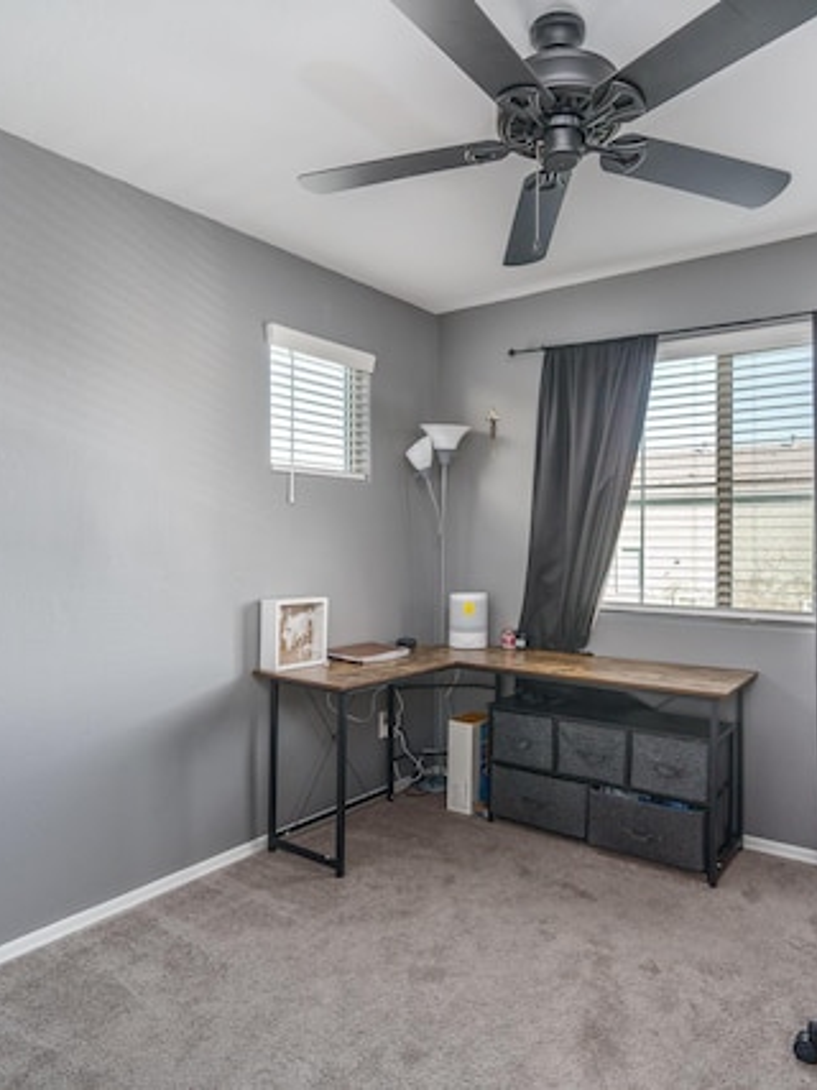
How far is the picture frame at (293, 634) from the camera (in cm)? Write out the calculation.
Endpoints: (293, 597), (293, 669)
True size ~ 31.0 cm
Size in pixels = 669 - 597 = 72 px
Focal length ~ 700 px
Depth = focal length * true size / size in pixels = 700 * 31.0 / 72 = 301.4 cm
